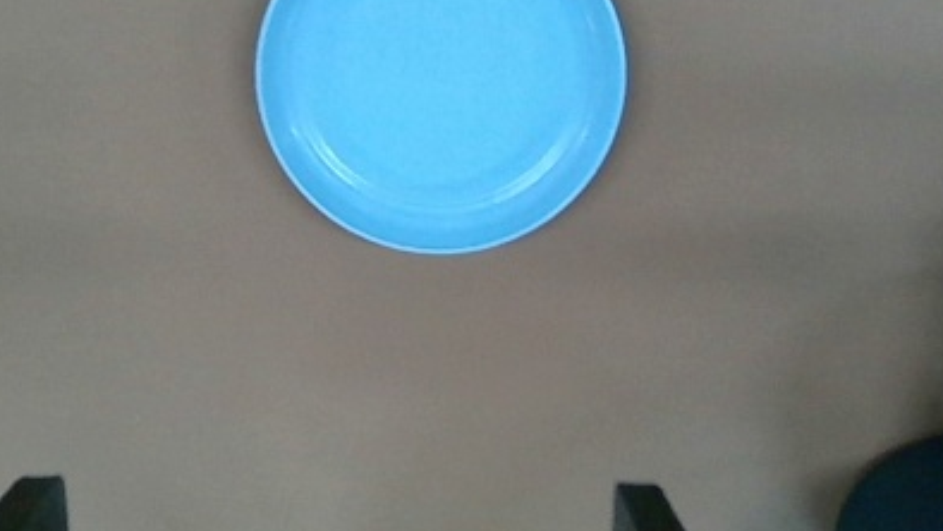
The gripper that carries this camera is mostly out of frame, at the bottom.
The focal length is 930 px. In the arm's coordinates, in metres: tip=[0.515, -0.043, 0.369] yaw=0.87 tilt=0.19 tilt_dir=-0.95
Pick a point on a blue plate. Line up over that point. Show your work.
Blue plate: pixel (443, 68)
Going straight down, the gripper lands at: (414, 81)
Offset right in the image: about 0.016 m
Offset up in the image: about 0.007 m
Image right, in the arm's axes = (cos(yaw), sin(yaw)) = (cos(0.87), sin(0.87)) = (0.645, 0.764)
Image up, in the arm's axes = (-sin(yaw), cos(yaw)) = (-0.764, 0.645)
Move = offset right * image right + offset up * image up = 0.016 * (0.645, 0.764) + 0.007 * (-0.764, 0.645) = (0.005, 0.017) m
Target = tip + move = (0.515, -0.043) + (0.005, 0.017) = (0.520, -0.026) m
Distance to move = sqrt(0.005^2 + 0.017^2) = 0.018 m
Lined up already (within 0.02 m)? 0.018 < 0.02, so yes
